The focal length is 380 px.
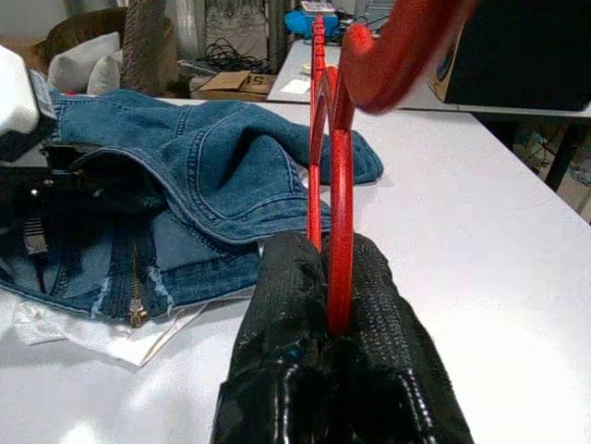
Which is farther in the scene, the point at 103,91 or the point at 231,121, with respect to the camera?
the point at 103,91

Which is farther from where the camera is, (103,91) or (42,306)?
(103,91)

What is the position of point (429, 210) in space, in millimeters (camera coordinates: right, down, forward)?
(145, -11, 397)

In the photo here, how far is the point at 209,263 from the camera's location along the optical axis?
0.277m

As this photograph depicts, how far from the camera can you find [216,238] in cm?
27.5

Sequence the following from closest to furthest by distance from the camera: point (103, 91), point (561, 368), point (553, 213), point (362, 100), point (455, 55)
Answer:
point (362, 100), point (561, 368), point (553, 213), point (455, 55), point (103, 91)

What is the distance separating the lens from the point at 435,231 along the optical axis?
36.4 cm

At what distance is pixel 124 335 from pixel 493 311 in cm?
26.4

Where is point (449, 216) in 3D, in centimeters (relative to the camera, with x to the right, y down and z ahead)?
(16.3, -0.4, 38.8)

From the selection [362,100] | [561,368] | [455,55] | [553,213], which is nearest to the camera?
[362,100]

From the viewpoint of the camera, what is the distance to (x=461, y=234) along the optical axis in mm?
361

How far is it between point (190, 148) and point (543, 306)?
0.993 feet

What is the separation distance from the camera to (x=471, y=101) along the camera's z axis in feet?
2.377

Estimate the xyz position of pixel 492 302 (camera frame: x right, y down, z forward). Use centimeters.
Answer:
(15.3, 6.3, 28.5)

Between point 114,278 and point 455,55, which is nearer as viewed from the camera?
point 114,278

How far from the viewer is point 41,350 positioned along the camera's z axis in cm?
23.5

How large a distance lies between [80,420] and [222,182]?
19.0cm

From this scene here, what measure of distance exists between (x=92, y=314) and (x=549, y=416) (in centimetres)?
27.7

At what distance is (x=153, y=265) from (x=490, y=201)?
1.193 ft

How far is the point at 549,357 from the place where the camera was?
24.3cm

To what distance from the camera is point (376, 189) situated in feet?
1.426

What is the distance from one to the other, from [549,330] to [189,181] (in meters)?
0.291

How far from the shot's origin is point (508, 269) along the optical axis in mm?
319
